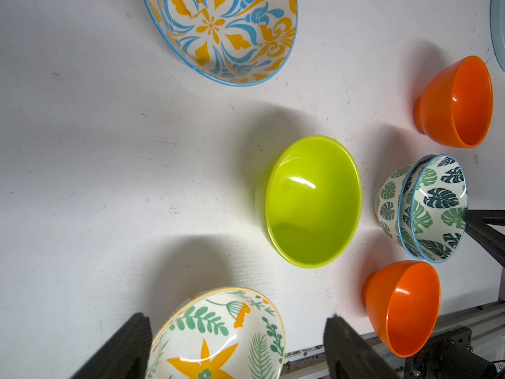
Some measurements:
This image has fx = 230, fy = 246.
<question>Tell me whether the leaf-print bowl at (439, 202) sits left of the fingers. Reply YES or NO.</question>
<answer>NO.</answer>
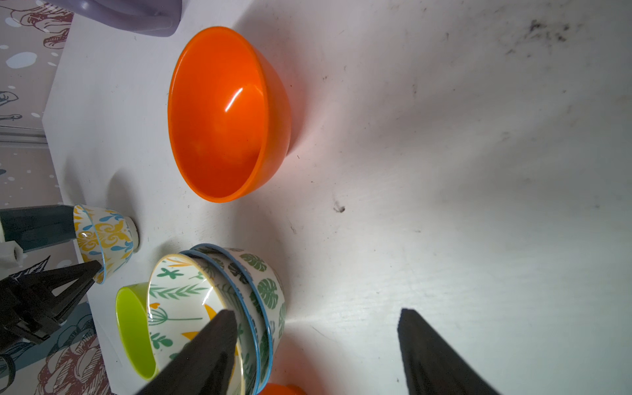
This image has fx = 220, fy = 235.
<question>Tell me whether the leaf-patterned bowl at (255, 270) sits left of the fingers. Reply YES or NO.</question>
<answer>YES.</answer>
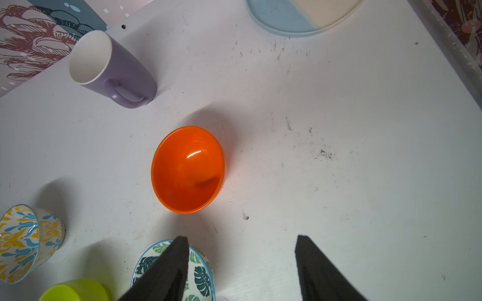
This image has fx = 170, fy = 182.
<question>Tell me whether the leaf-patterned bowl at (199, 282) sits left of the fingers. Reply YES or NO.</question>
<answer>YES.</answer>
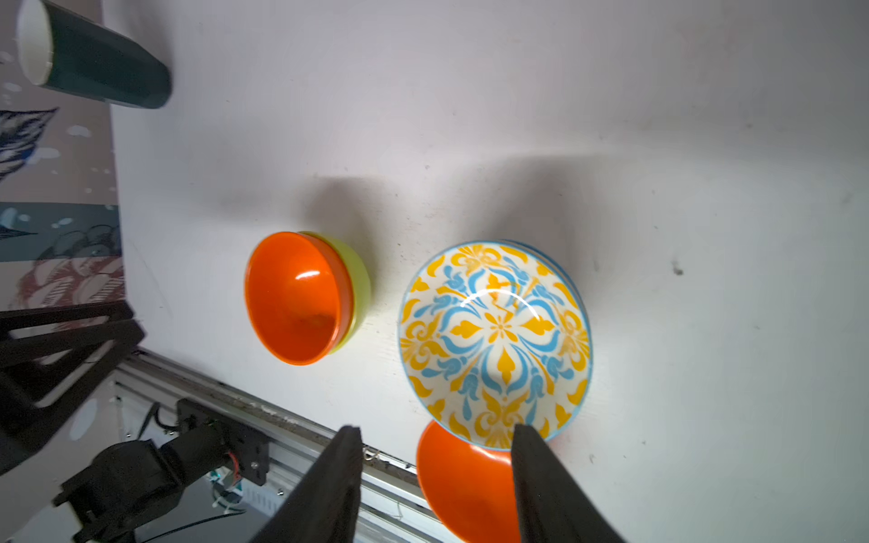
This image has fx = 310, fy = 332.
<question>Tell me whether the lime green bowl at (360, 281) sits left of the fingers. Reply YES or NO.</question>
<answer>YES.</answer>
